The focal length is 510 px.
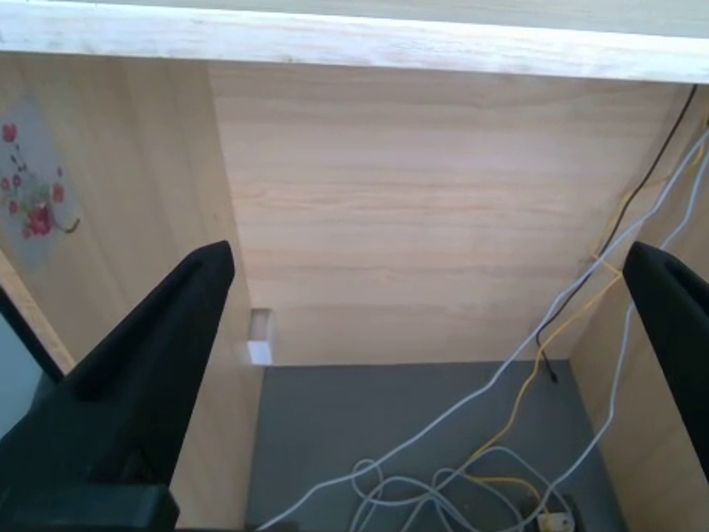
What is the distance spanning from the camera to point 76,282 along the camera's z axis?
407mm

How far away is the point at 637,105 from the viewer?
71.8cm

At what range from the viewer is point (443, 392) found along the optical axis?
1.09 metres

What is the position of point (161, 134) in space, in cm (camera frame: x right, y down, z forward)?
(-19.2, -12.9, 52.9)

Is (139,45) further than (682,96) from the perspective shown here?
No

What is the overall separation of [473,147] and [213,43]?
0.60m

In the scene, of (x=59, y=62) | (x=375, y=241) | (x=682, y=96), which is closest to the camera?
(x=59, y=62)

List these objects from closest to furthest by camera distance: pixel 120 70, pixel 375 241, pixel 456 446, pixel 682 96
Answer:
pixel 120 70 < pixel 682 96 < pixel 375 241 < pixel 456 446

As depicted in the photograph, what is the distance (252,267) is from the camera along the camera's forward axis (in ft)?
3.00

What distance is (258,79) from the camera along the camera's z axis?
67.3 cm

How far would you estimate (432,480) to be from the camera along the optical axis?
0.98 metres

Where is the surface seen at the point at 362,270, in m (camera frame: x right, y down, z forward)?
(0.015, 0.012, 0.936)

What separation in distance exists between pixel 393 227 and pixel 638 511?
69.8 cm

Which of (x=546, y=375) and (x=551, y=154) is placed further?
(x=546, y=375)

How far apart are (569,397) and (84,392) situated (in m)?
1.17

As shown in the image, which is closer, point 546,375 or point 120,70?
point 120,70

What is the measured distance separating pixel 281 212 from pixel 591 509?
2.680ft

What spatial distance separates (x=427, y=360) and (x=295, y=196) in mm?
533

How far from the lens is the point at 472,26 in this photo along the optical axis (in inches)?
7.85

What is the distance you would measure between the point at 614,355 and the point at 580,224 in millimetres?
289

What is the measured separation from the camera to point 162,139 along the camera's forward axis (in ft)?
1.75

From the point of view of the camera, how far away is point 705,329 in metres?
0.10

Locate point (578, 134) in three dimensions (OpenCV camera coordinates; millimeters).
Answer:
(334, -194, 750)
